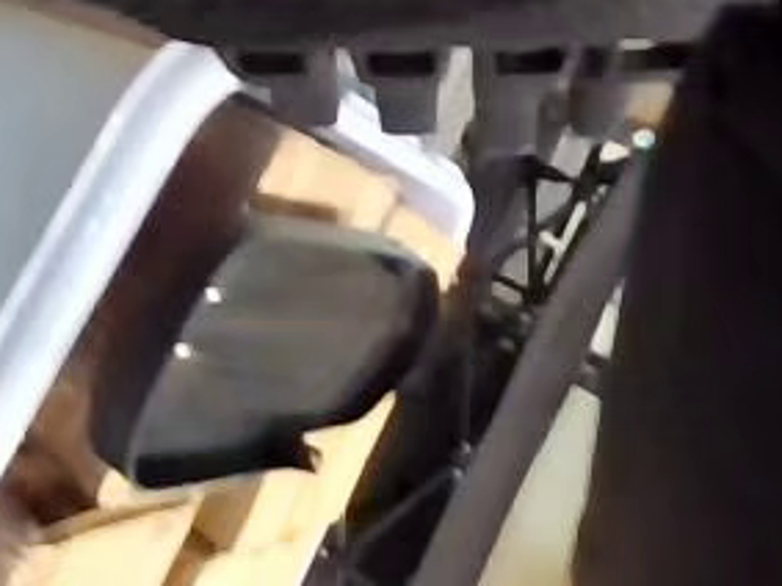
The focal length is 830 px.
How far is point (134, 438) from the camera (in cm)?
44.4
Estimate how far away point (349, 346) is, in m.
0.560
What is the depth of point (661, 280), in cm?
6.4
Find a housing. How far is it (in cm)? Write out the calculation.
Location: (269, 355)
Opposite edges: (220, 477), (366, 233)
Span in pixels = √((366 − 220)² + (477 − 233)²) = 284 px
Actual span ≈ 17.1 cm
Depth = focal length × actual span / span in pixels = 830 × 17.1 / 284 = 50.0 cm
